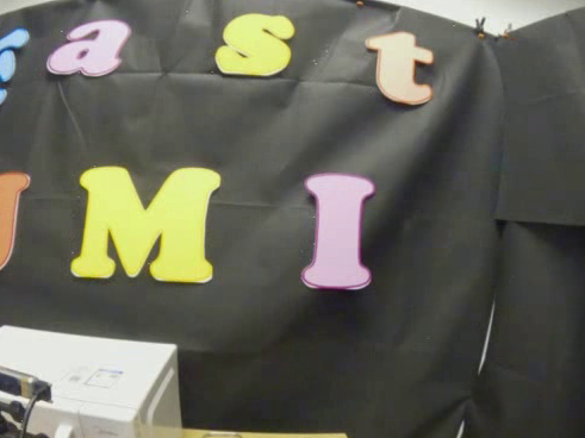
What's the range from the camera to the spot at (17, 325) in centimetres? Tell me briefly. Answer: The spot at (17, 325) sits about 77.5 centimeters away.
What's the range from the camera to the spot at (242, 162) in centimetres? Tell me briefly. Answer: The spot at (242, 162) sits about 92.8 centimeters away.
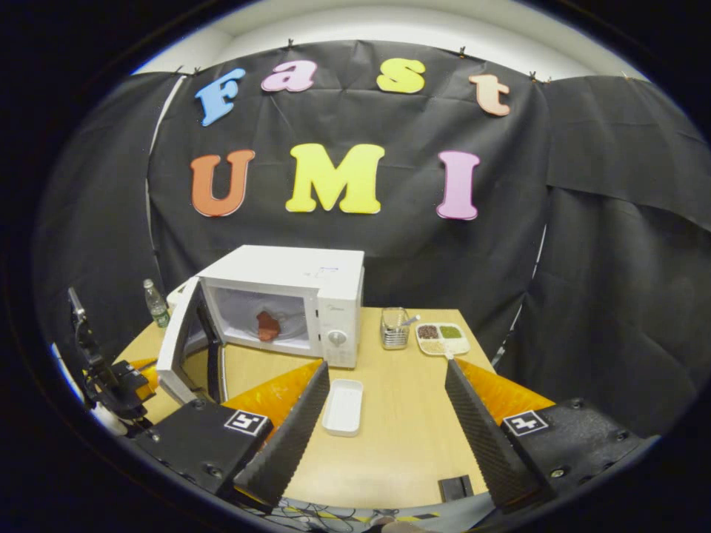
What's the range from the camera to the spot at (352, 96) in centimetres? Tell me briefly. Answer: The spot at (352, 96) sits about 71.4 centimeters away.
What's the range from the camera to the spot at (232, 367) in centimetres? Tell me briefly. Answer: The spot at (232, 367) sits about 52.5 centimeters away.
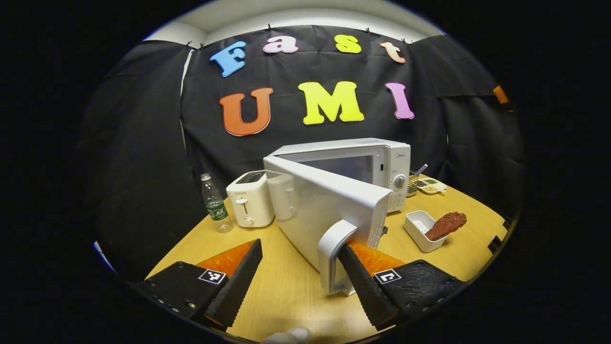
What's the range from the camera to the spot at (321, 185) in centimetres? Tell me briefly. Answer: The spot at (321, 185) sits about 16.3 centimeters away.
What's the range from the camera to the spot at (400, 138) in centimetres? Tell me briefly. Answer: The spot at (400, 138) sits about 76.3 centimeters away.
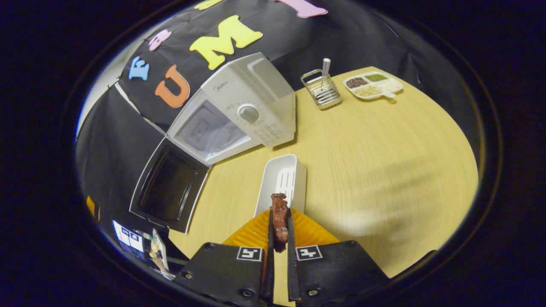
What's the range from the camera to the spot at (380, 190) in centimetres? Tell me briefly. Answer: The spot at (380, 190) sits about 15.1 centimeters away.
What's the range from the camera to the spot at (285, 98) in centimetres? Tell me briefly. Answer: The spot at (285, 98) sits about 32.5 centimeters away.
